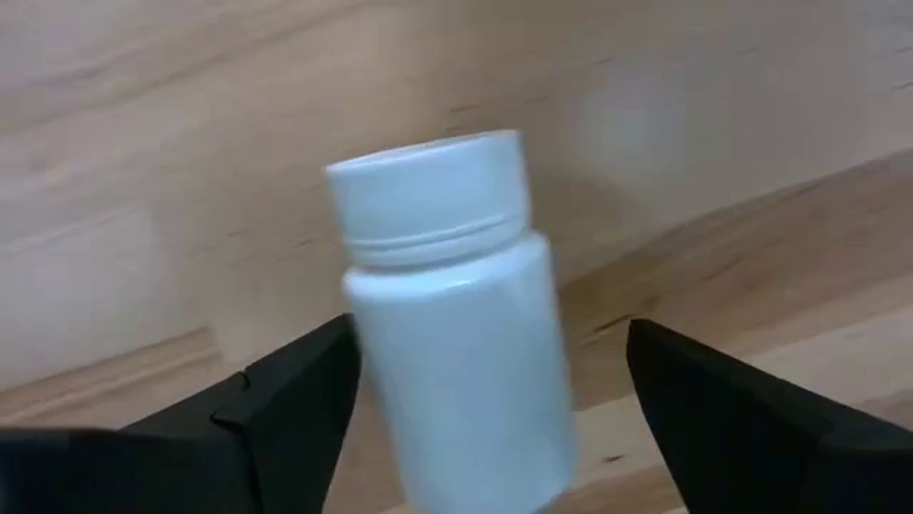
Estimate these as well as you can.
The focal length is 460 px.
Image-frame vertical shift to point the gripper at the bottle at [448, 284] = up
left or right from the jaws to the bottle = left
